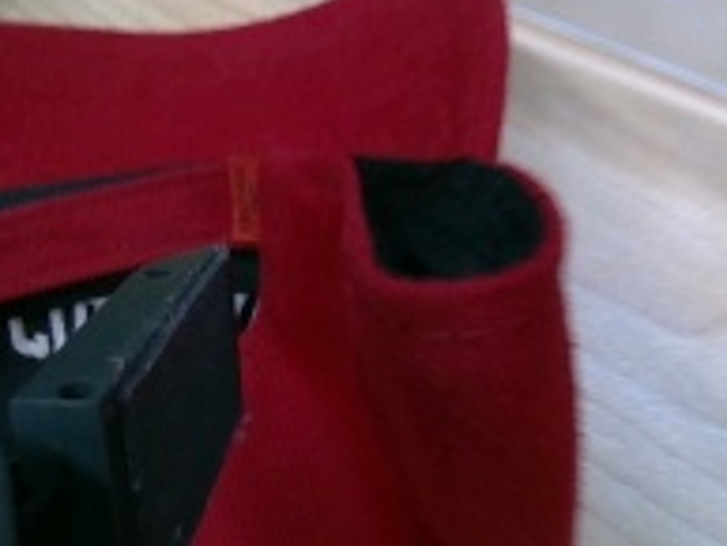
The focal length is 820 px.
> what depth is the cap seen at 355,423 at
17cm
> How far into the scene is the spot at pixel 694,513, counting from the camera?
15cm
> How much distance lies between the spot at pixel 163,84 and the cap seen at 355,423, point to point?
12cm
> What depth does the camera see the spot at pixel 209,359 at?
9cm
